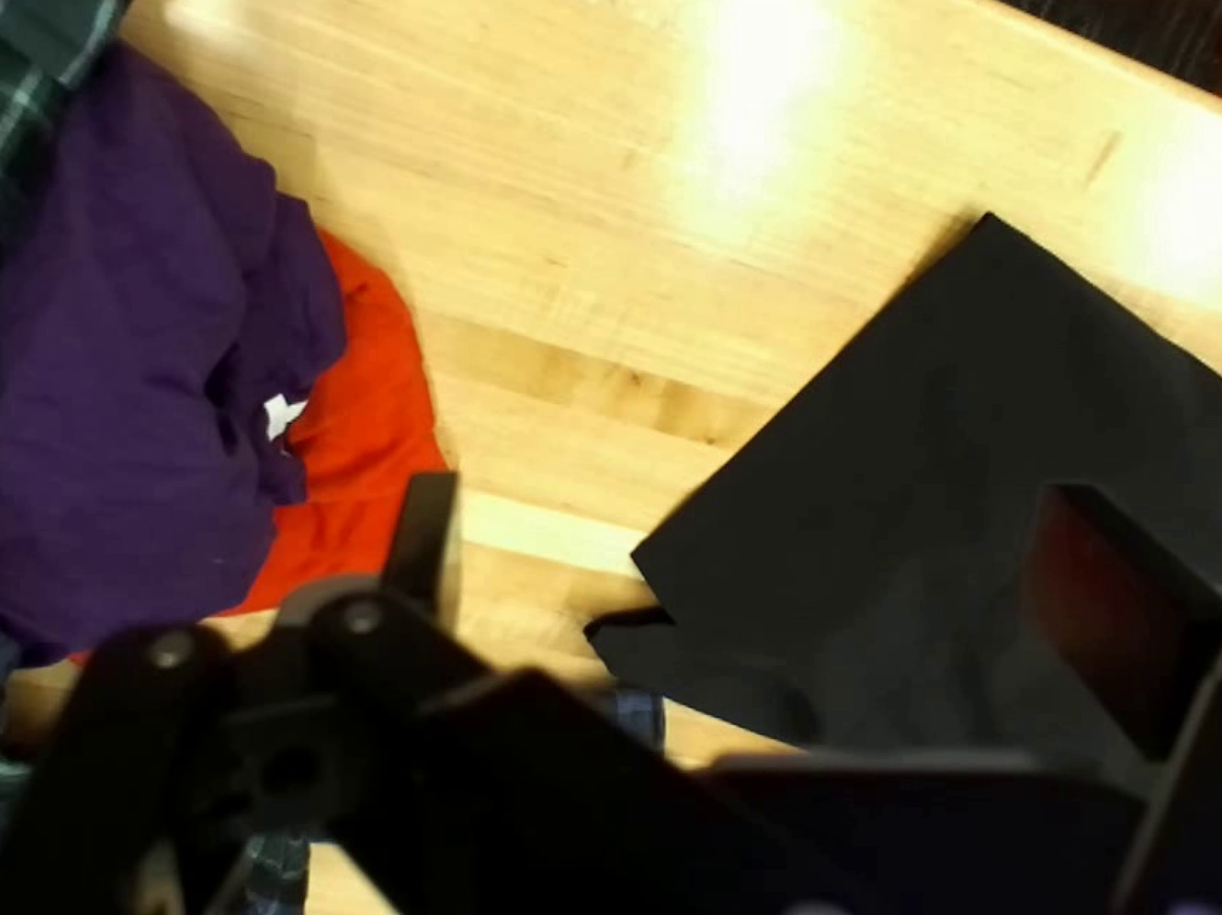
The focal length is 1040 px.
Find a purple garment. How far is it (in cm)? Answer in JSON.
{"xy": [171, 314], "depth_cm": 31.0}
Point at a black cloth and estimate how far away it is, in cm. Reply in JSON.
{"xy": [839, 633], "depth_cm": 49.1}
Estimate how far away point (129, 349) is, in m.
0.31
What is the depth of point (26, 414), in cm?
31.1
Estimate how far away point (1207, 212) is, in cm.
44.4
